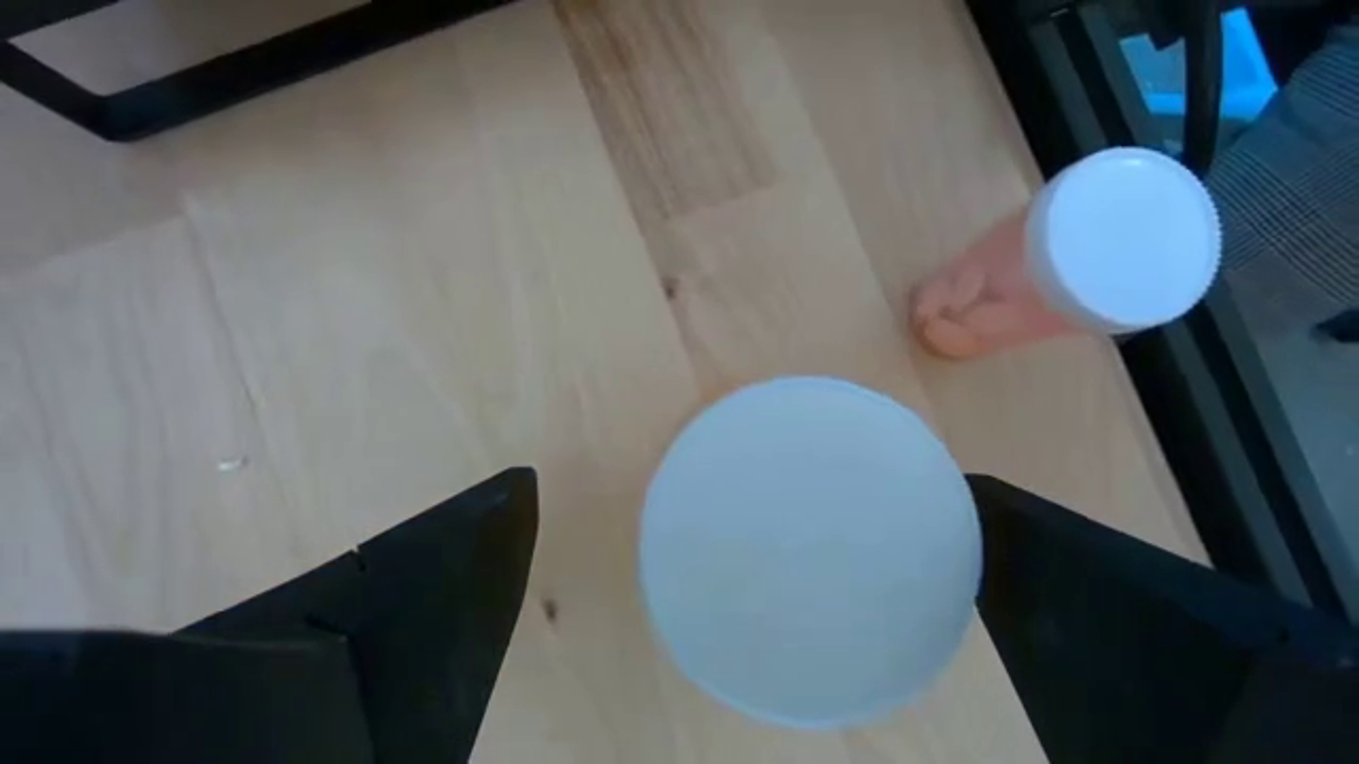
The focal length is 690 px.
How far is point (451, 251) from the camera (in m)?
0.155
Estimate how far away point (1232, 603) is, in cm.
6.6
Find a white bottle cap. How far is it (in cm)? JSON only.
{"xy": [807, 546], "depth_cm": 8.6}
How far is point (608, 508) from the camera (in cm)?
15.3
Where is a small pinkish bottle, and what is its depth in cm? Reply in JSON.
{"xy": [1103, 242], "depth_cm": 9.5}
